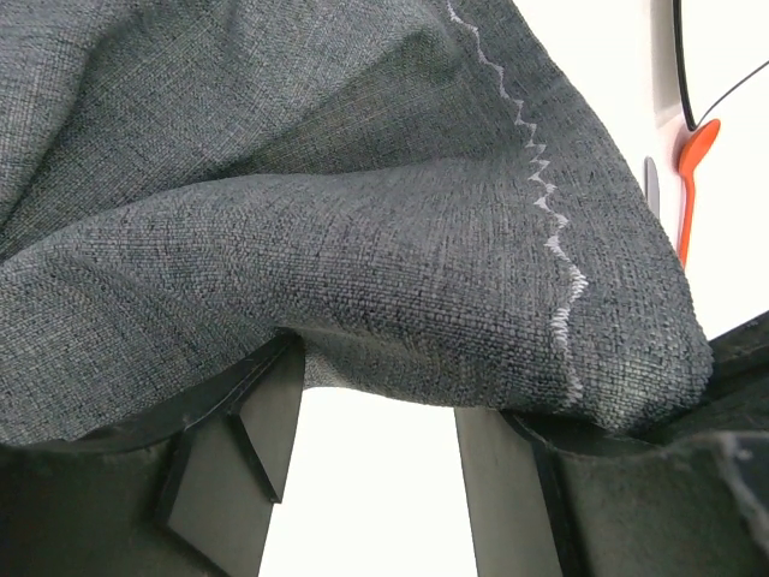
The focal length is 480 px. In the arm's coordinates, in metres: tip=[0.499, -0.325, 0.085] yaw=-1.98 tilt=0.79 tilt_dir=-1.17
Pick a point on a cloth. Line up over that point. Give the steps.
Cloth: at (380, 179)
Where the gripper would land: (284, 277)
Offset right in the image ≈ 0.014 m
Offset up in the image ≈ 0.046 m
Image right, in the arm's axes = (cos(yaw), sin(yaw)) = (cos(-1.98), sin(-1.98)) = (-0.398, -0.917)
Image up, in the arm's axes = (-sin(yaw), cos(yaw)) = (0.917, -0.398)
Move = offset right × image right + offset up × image up = 0.014 × (-0.398, -0.917) + 0.046 × (0.917, -0.398) = (0.037, -0.031) m
Goal = tip + move = (0.499, -0.325) + (0.037, -0.031) = (0.536, -0.356) m
Length of the move = √(0.037² + (-0.031)²) = 0.048 m
Lined up before the move (within 0.02 m)? 0.048 ≥ 0.02, so no
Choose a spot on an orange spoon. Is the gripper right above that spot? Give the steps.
Orange spoon: at (695, 149)
Where the gripper would land: (284, 277)
Offset right in the image ≈ 0.337 m
Offset up in the image ≈ 0.039 m
Image right, in the arm's axes = (cos(yaw), sin(yaw)) = (cos(-1.98), sin(-1.98)) = (-0.398, -0.917)
Image up, in the arm's axes = (-sin(yaw), cos(yaw)) = (0.917, -0.398)
Move = offset right × image right + offset up × image up = 0.337 × (-0.398, -0.917) + 0.039 × (0.917, -0.398) = (-0.098, -0.325) m
Goal = tip + move = (0.499, -0.325) + (-0.098, -0.325) = (0.401, -0.650) m
Length of the move = √((-0.098)² + (-0.325)²) = 0.339 m
Lined up (within 0.02 m)? 0.339 ≥ 0.02, so no
